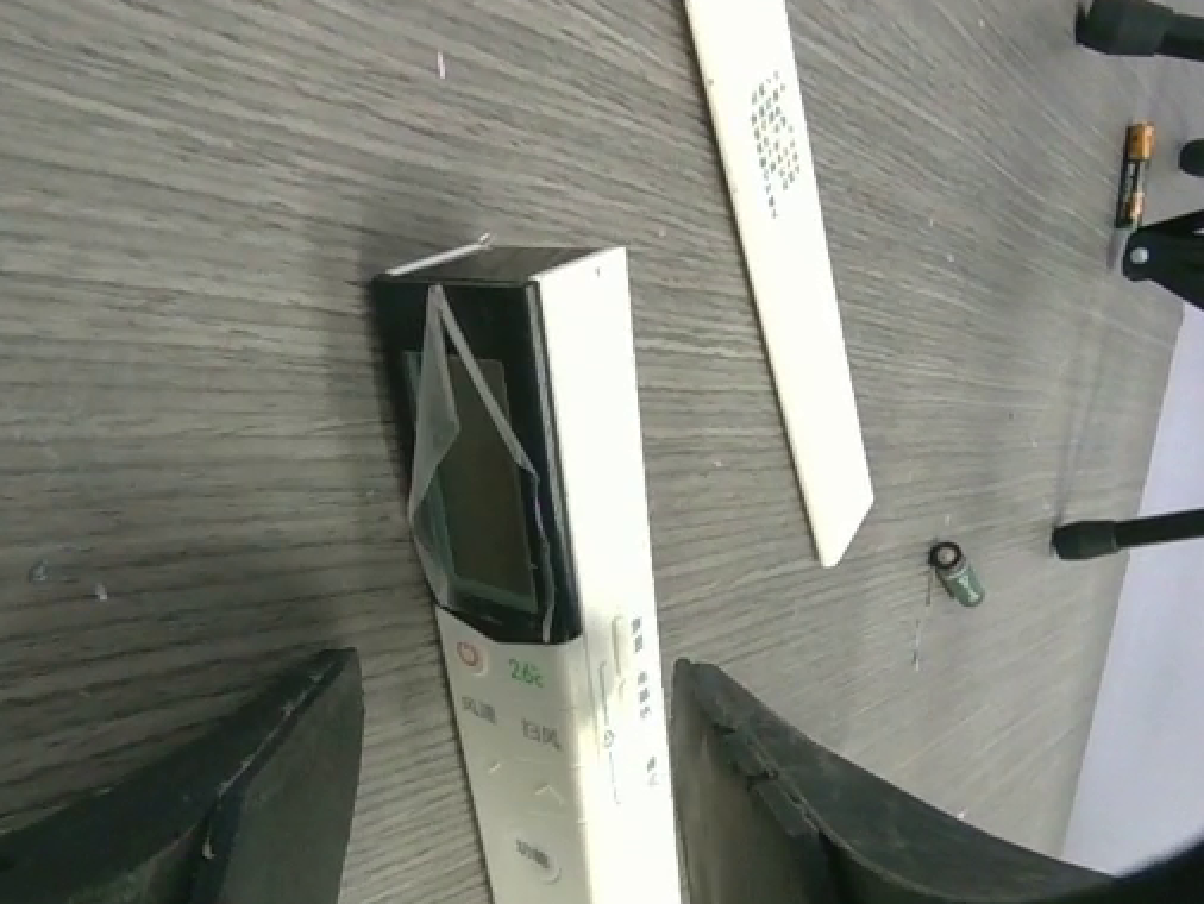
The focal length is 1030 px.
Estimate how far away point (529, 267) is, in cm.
13.4
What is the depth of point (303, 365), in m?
0.137
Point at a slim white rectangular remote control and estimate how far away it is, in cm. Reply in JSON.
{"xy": [510, 317], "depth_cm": 12.8}
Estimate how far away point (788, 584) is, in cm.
26.6
